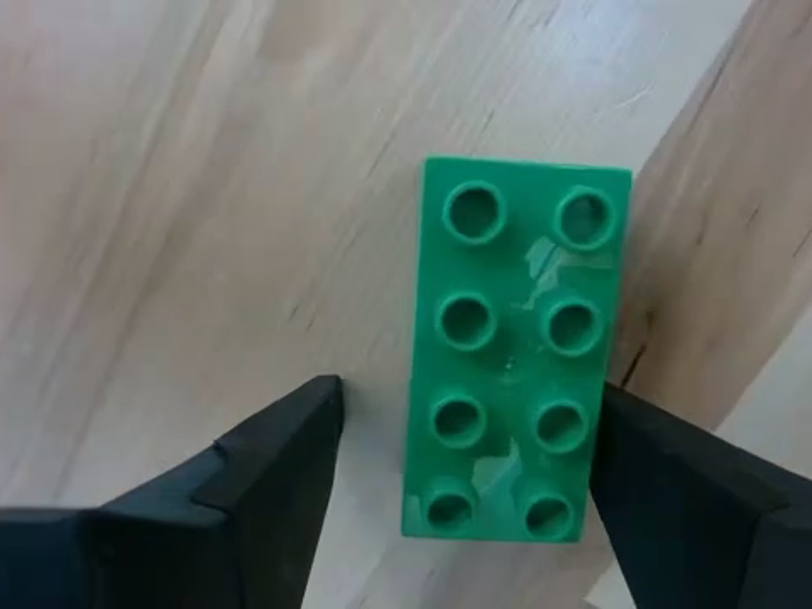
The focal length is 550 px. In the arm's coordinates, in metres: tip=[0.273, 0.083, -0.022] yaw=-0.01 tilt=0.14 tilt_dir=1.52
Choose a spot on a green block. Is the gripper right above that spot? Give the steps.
Green block: pixel (521, 373)
Where the gripper would land: (467, 405)
Gap right in the image ≈ 0.006 m
Gap up in the image ≈ 0.015 m
Image right, in the arm's axes = (cos(yaw), sin(yaw)) = (cos(-0.01), sin(-0.01)) = (1.000, -0.010)
Image up, in the arm's axes = (-sin(yaw), cos(yaw)) = (0.010, 1.000)
Move = gap right * image right + gap up * image up = 0.006 * (1.000, -0.010) + 0.015 * (0.010, 1.000) = (0.006, 0.015) m
Goal = tip + move = (0.273, 0.083) + (0.006, 0.015) = (0.279, 0.098) m
Length of the move = sqrt(0.006^2 + 0.015^2) = 0.016 m
Lined up (within 0.02 m)? 0.016 < 0.02, so yes
